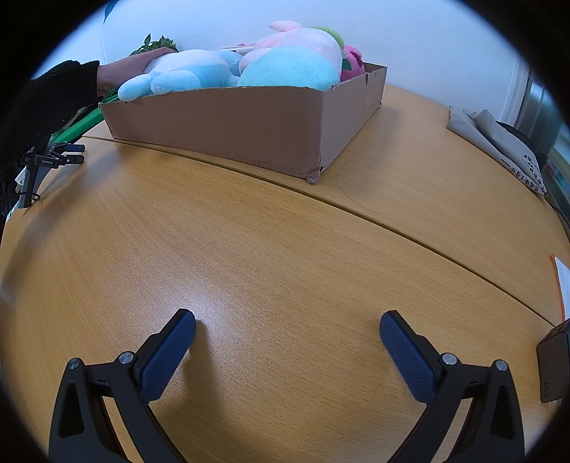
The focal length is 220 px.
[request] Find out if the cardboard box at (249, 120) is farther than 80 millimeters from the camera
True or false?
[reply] true
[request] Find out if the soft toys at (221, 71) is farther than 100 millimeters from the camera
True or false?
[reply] true
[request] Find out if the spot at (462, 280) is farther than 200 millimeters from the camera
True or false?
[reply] false
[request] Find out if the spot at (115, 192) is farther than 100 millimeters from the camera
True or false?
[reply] true
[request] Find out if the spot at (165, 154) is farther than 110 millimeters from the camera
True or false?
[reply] true
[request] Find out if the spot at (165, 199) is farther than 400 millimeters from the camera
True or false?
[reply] false
